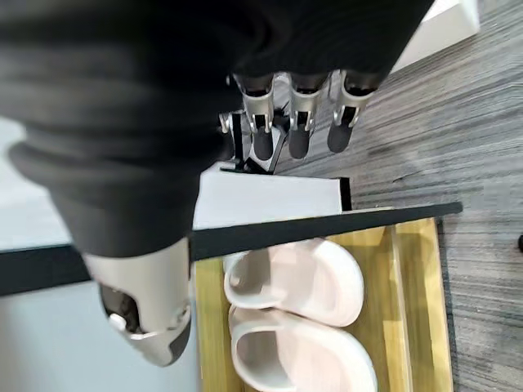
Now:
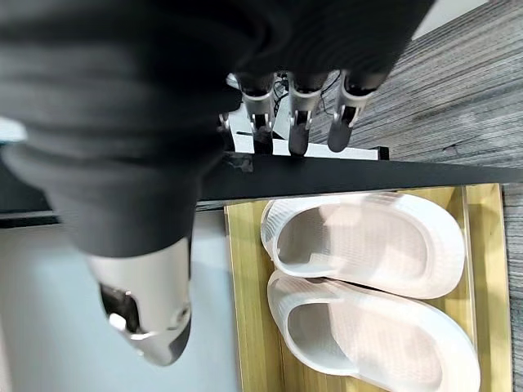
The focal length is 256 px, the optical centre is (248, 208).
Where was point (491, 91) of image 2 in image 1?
[430, 133]
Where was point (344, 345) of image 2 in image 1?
[287, 367]
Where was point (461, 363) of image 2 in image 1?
[362, 382]
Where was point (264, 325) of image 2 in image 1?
[226, 348]
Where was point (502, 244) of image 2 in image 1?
[437, 269]
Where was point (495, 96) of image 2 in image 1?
[434, 138]
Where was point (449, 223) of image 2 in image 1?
[351, 267]
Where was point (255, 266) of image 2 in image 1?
[218, 294]
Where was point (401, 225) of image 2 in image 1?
[321, 268]
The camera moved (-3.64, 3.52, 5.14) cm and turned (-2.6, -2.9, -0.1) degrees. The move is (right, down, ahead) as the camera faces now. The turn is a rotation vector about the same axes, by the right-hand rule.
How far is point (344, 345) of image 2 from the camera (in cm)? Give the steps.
In image 1: (287, 367)
Lens distortion: small
With the camera's turn undone = (287, 367) rotated by (2.6, 2.9, 0.1) degrees = (299, 353)
Shift in x = 299 − 344 = -45 px
Pixels from centre = 299 − 248 = 51 px
Depth = (focal length × move right − pixels from centre × move ahead) ÷ shift = (256 × (-3.64) − 51 × 5.14) ÷ (-45) = (-931.84 − 262.14) ÷ (-45) = -1193.98 ÷ (-45) = 26.5 cm
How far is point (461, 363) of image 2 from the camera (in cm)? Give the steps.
In image 1: (362, 382)
Lens distortion: small
With the camera's turn undone = (362, 382) rotated by (2.6, 2.9, 0.1) degrees = (374, 370)
Shift in x = 374 − 461 = -87 px
Pixels from centre = 374 − 248 = 126 px
Depth = (focal length × move right − pixels from centre × move ahead) ÷ shift = (256 × (-3.64) − 126 × 5.14) ÷ (-87) = (-931.84 − 647.64) ÷ (-87) = -1579.48 ÷ (-87) = 18.2 cm
